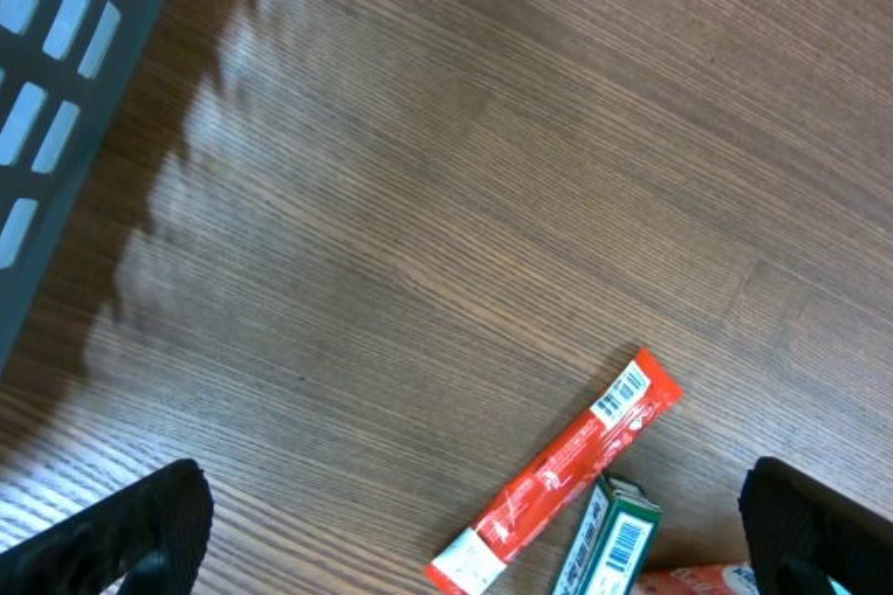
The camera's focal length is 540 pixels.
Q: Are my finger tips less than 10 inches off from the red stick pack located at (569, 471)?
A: yep
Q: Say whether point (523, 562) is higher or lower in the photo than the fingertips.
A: lower
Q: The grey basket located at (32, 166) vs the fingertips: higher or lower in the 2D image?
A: higher
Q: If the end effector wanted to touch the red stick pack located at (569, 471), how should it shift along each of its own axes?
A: 1.8 inches to the right / 4.8 inches down / 5.2 inches forward
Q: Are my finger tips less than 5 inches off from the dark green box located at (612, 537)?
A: nope
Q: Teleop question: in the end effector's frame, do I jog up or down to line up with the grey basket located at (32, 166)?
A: up
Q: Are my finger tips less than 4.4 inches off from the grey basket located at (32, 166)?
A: nope
